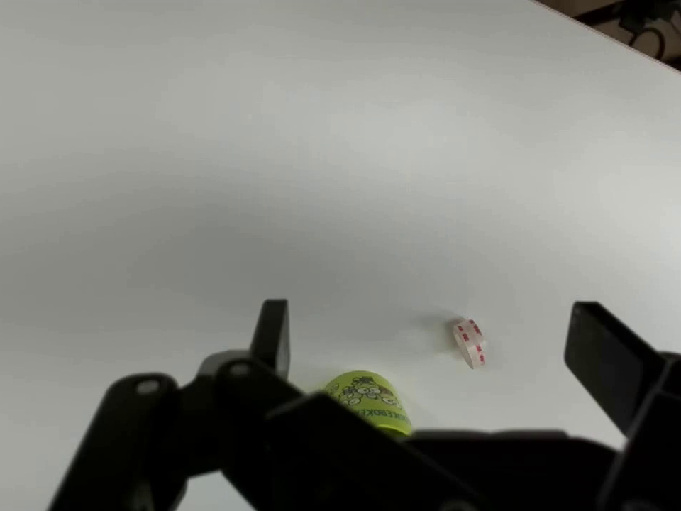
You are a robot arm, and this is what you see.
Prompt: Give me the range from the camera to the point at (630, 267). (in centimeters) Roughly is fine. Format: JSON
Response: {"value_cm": 52}

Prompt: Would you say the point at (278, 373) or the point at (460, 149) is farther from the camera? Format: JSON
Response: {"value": "point at (460, 149)"}

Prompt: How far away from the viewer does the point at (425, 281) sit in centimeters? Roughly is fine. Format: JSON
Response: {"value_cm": 49}

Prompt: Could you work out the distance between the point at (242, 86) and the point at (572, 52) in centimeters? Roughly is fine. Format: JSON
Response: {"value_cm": 28}

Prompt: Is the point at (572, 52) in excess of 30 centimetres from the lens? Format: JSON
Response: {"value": true}

